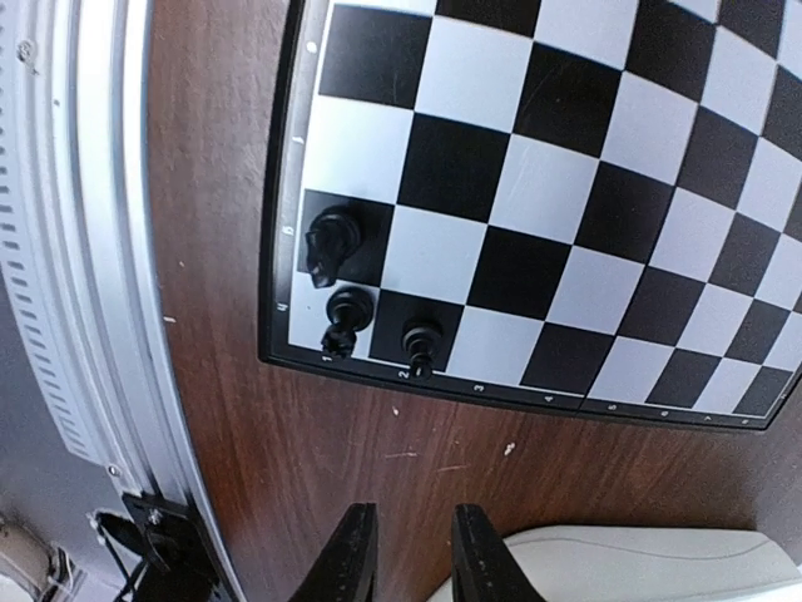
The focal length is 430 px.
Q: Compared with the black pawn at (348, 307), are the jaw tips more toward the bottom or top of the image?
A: Bottom.
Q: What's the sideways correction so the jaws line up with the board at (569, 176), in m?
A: Right by 0.051 metres.
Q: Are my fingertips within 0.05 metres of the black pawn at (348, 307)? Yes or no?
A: No.
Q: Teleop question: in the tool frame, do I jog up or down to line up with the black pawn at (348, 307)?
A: Up.
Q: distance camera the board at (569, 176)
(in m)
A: About 0.130 metres.
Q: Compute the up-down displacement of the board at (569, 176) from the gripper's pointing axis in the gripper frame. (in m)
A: Up by 0.072 metres.
